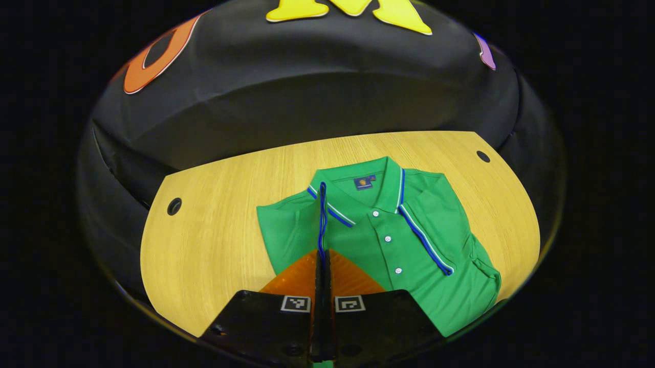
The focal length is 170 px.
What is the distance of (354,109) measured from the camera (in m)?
0.328

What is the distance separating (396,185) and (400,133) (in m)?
0.226

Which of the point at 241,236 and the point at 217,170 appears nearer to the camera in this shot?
the point at 241,236

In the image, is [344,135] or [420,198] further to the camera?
[344,135]

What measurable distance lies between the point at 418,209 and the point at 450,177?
0.148 m

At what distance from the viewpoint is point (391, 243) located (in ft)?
0.671

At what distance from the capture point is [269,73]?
0.735ft

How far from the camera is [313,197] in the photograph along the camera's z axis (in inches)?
10.70

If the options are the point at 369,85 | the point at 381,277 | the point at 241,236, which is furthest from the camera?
the point at 369,85

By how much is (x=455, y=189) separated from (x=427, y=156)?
0.374 ft

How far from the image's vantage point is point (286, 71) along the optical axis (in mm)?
229

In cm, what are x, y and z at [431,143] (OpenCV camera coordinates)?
(28.2, -13.5, 36.1)

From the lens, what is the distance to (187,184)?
0.330 metres

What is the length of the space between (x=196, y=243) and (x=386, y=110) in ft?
1.724

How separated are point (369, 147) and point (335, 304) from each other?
1.173 ft

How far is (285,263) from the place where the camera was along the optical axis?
0.202 m

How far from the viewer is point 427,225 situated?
208 mm

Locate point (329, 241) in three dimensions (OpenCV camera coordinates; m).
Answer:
(0.004, 0.087, 0.220)

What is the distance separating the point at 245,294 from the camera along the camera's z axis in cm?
6.1

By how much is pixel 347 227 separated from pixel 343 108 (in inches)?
11.06

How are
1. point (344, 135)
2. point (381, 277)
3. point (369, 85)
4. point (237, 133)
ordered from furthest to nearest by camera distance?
point (344, 135), point (237, 133), point (369, 85), point (381, 277)

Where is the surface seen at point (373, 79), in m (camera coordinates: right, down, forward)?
(0.099, -0.256, 0.260)
